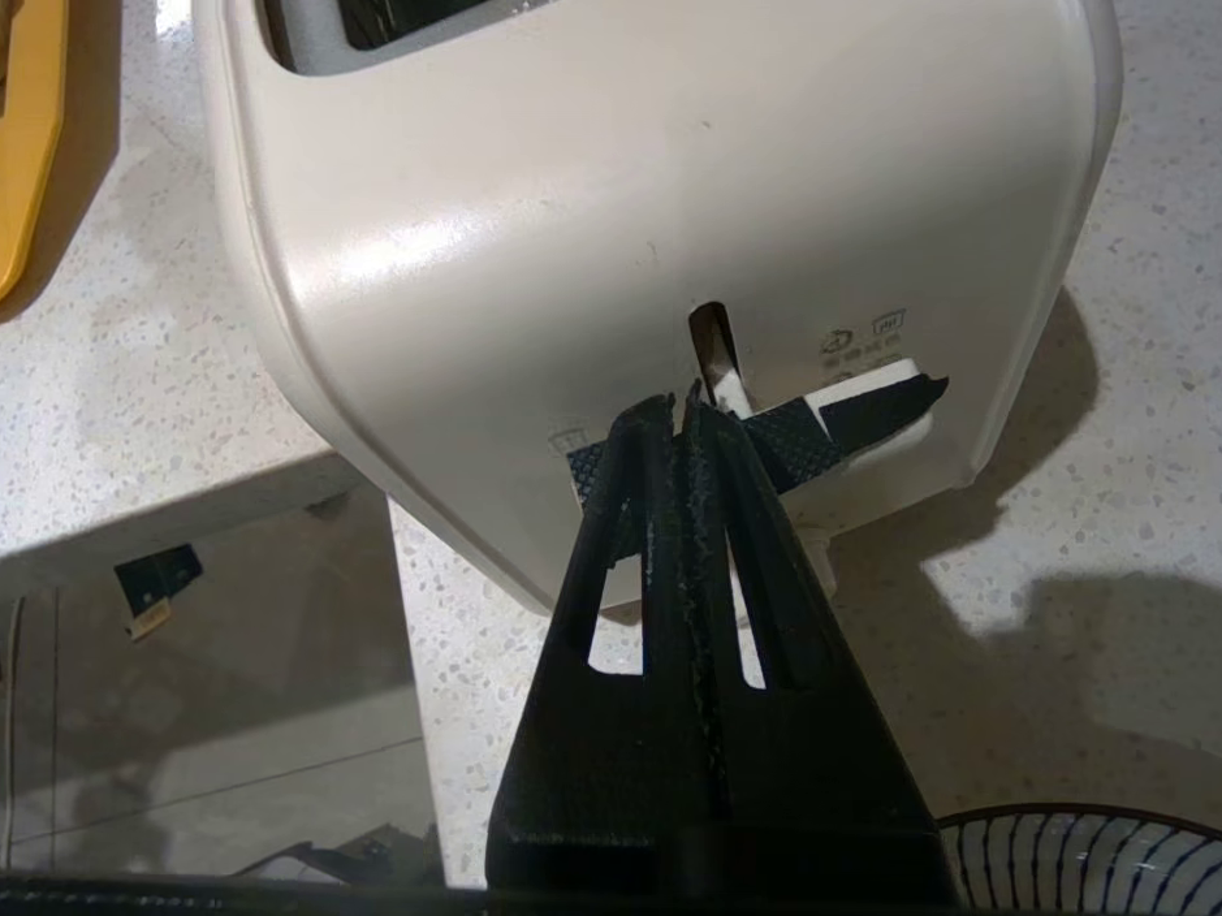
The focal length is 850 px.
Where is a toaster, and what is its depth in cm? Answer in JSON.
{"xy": [586, 206], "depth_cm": 10.8}
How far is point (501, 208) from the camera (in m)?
0.110
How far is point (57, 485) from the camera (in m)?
0.322
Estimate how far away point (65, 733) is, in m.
1.317
